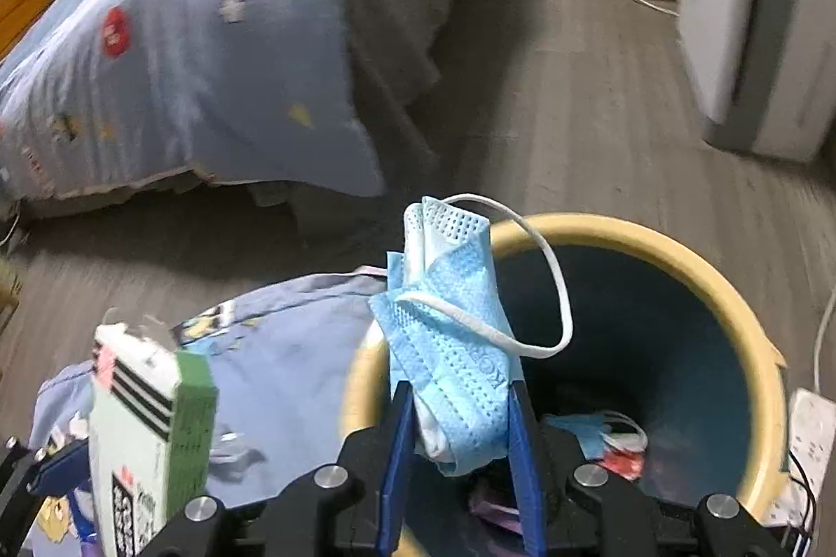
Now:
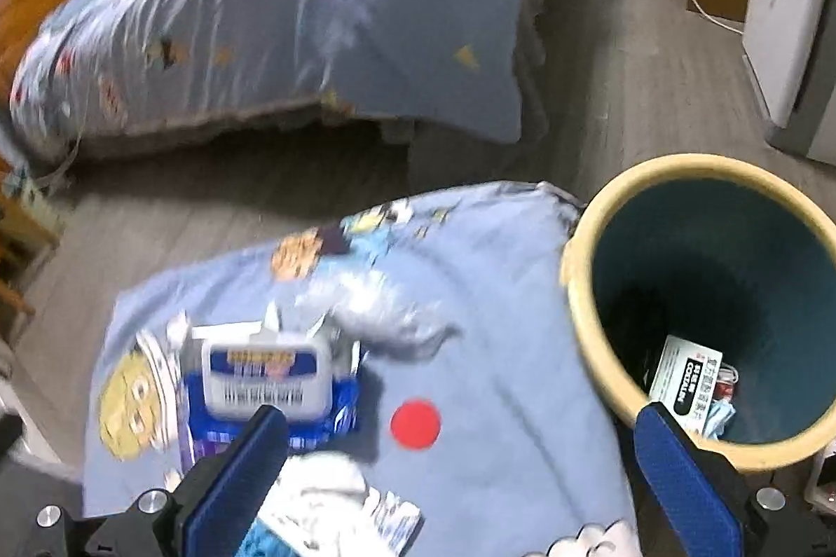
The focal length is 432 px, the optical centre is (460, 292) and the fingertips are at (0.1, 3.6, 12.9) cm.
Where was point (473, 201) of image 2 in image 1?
[286, 301]
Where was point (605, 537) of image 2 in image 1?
out of view
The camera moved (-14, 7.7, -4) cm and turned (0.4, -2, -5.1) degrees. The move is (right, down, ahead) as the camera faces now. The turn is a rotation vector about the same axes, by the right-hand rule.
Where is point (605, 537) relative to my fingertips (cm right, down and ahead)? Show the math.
Same point in image 1: out of view, so can't triangulate
Estimated depth: about 21.6 cm
Right of the camera: about 8.6 cm
Down from the camera: about 14.6 cm
From the fingertips = (right, down, depth) - fingertips = (8.6, 14.6, 21.6) - (0.1, 3.6, 12.9) = (8.5, 11.0, 8.7) cm
If I closed now, would that point be between the fingertips? no
